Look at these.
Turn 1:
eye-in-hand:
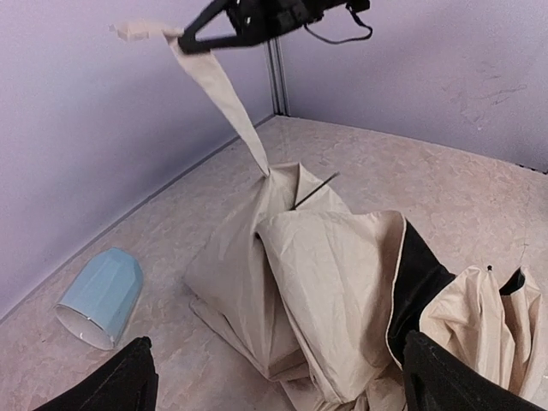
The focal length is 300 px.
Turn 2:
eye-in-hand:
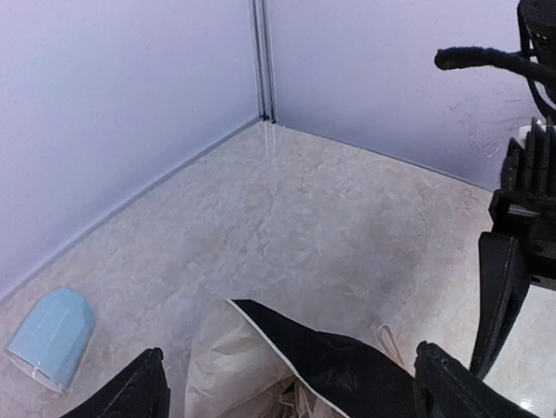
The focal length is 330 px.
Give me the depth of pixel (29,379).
29.2 cm
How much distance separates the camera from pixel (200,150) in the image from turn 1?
65.9 cm
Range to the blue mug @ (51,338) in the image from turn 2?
27.2 cm
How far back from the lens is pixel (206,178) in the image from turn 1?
57.2 cm
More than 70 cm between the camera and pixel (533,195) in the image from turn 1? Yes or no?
No
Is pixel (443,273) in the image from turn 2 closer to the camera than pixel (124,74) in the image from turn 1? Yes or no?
Yes
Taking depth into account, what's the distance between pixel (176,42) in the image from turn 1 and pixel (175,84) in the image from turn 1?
36.3 cm
